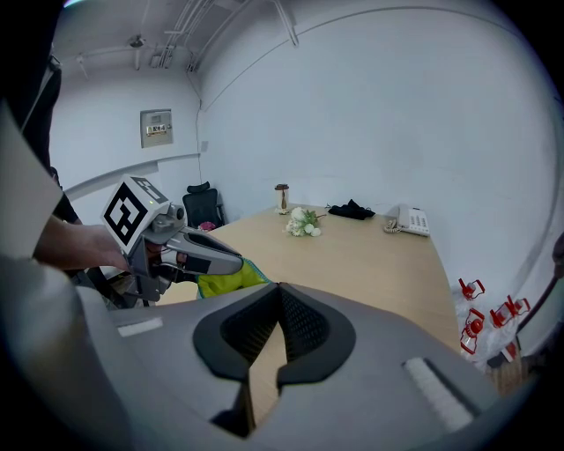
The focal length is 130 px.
Prompt: The dark cloth at column 352, row 210 is how far from the yellow-green pouch at column 225, row 283? Give it in cm.
Response: 74.2 cm

Prompt: how far past the dark cloth at column 352, row 210 is the point at column 256, row 189, depth-wise
Give it in cm.
Response: 57.1 cm

Prompt: Roughly how much farther back than the yellow-green pouch at column 225, row 283 is the point at column 238, row 209? Give it in cm.
Response: 143.4 cm

Prompt: What is the depth value of the point at column 363, row 126? Give it in cm.
Response: 58.0 cm

Prompt: Which has the lower depth value, the point at column 300, row 104 or the point at column 274, row 244?
Response: the point at column 274, row 244

Prompt: Which of these is closer to the viewer: the point at column 353, row 147 or the point at column 223, row 286?
Response: the point at column 223, row 286

Prompt: Can you measure the point at column 300, row 104 to the point at column 353, row 147? Give it in cm.
Response: 48.9 cm

